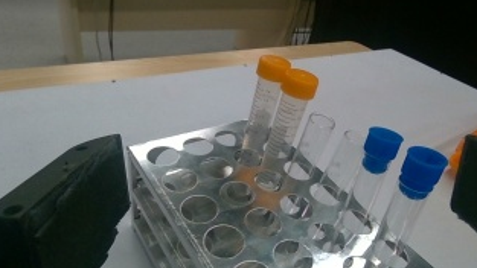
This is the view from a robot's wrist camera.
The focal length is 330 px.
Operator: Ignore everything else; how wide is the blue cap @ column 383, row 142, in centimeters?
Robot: 1.4 cm
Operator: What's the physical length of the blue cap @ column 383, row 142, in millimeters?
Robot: 22 mm
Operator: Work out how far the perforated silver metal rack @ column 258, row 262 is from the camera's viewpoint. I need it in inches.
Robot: 5.9 in
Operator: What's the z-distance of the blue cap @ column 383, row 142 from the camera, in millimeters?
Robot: 153 mm
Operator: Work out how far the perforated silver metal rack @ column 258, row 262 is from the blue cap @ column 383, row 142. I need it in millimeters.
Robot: 80 mm
